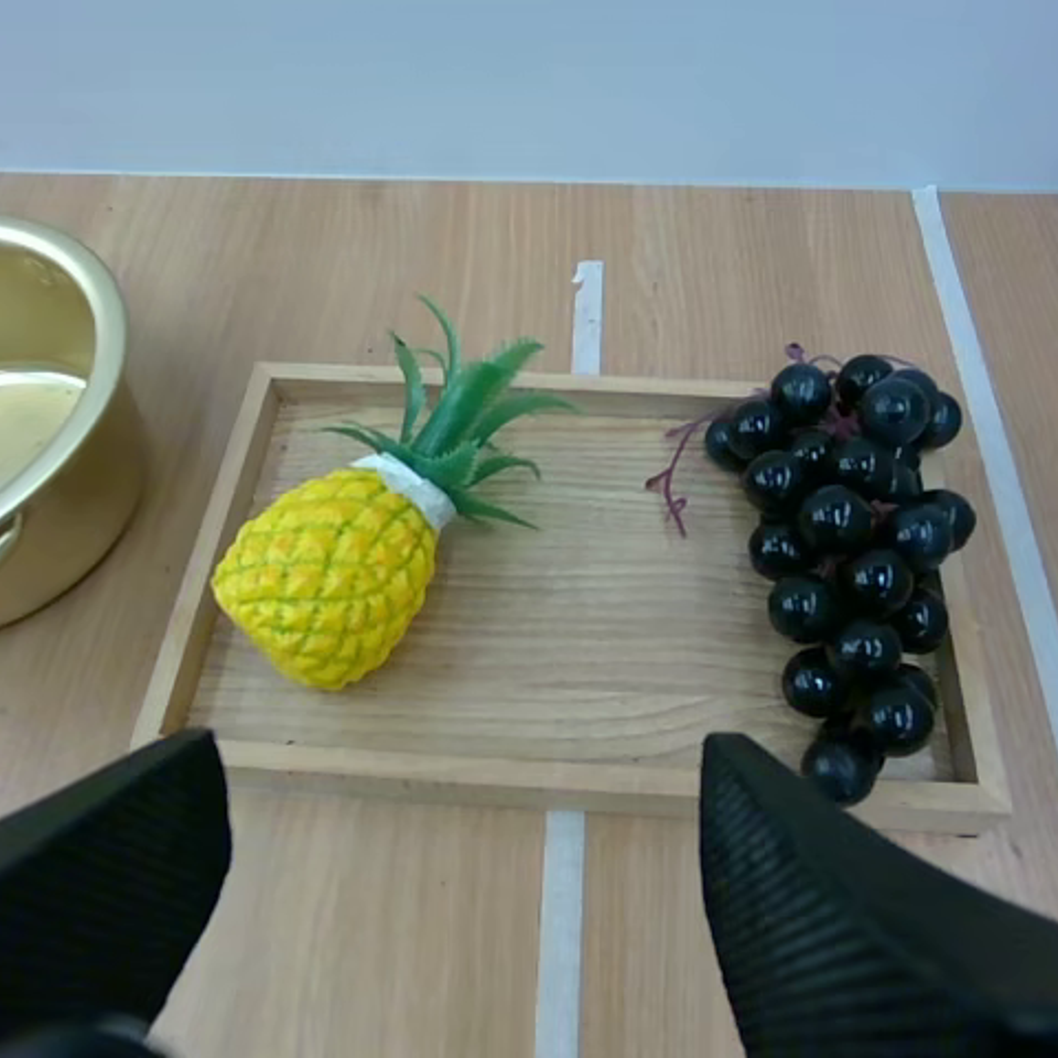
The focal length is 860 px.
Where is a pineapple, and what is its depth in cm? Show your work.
Location: (320, 578)
Endpoints: (275, 667), (530, 340)
Span in the image = √((530 − 275)² + (667 − 340)²) = 415 px
Real span ≈ 12.5 cm
Depth = focal length × real span ÷ span in the image = 860 × 12.5 ÷ 415 = 25.9 cm
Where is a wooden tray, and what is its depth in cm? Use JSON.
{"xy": [565, 671], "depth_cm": 28.6}
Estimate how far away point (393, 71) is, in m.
0.39
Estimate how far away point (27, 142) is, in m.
0.43
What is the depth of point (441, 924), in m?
0.25
